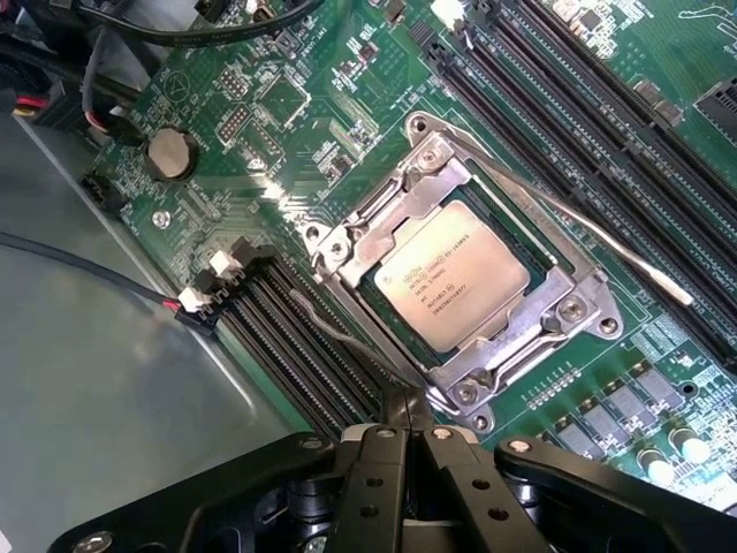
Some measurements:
Which is the more faraway one, point (393, 441) or the dark metal-framed socket at (561, 315)?
The dark metal-framed socket at (561, 315)
Find which of point (308, 361) and the cpu at (451, 278) lies farther from the camera.
Point (308, 361)
What depth would a depth sensor at the camera report for point (653, 313)? Use inches.
5.8 in
